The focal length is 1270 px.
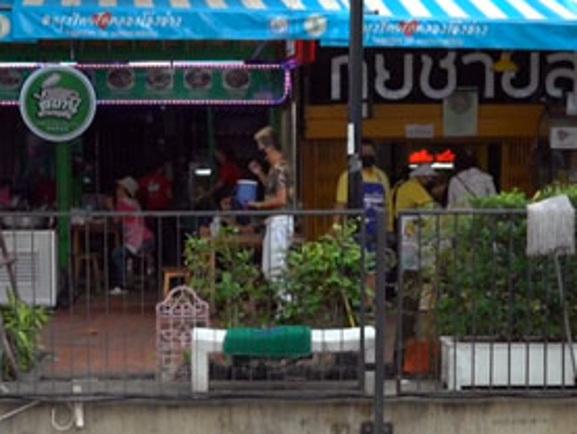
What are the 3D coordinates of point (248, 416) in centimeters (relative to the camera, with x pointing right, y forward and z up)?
(-23, 733, -115)

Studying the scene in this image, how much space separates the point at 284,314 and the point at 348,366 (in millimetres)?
512

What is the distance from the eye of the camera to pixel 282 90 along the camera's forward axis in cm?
1207

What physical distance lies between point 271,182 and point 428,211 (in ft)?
12.5

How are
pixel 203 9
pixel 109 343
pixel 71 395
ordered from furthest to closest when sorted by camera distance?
pixel 203 9 > pixel 109 343 > pixel 71 395

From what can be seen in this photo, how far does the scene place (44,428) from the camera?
7.30 meters

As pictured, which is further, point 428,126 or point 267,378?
point 428,126

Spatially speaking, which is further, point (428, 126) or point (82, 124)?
point (428, 126)

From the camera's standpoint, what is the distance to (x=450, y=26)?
37.2 ft

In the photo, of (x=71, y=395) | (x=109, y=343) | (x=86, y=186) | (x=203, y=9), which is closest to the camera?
(x=71, y=395)

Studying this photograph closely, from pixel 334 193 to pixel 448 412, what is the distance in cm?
631

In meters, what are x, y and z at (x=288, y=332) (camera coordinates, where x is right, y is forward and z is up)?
(0.00, 7.54, -0.69)

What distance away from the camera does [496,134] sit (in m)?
13.8

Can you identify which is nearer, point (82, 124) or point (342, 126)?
point (82, 124)

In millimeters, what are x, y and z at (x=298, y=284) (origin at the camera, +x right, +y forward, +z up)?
(63, 7852, -419)

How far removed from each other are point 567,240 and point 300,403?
1804 millimetres

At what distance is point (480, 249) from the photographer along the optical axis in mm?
7665

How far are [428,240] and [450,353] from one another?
28.2 inches

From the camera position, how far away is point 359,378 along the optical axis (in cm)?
743

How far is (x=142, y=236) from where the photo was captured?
30.4 feet

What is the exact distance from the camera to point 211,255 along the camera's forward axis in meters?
7.97

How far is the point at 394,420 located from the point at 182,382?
51.6 inches

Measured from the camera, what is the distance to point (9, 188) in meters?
13.1
